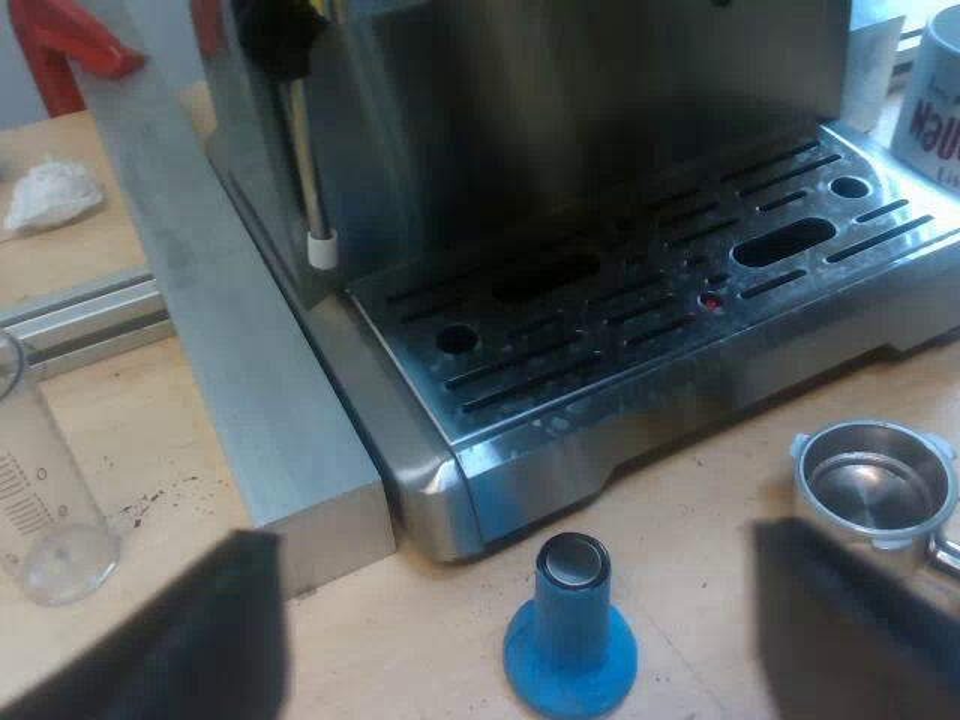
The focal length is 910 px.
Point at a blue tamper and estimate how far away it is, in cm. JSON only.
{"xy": [570, 623], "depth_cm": 31.0}
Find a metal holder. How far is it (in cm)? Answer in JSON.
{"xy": [875, 483], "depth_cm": 38.8}
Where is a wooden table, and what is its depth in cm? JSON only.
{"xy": [705, 510], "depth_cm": 40.0}
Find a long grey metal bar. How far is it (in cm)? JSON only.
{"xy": [240, 345], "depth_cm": 41.6}
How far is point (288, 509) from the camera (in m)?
0.350
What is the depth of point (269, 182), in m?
0.413
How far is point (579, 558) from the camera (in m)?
0.305
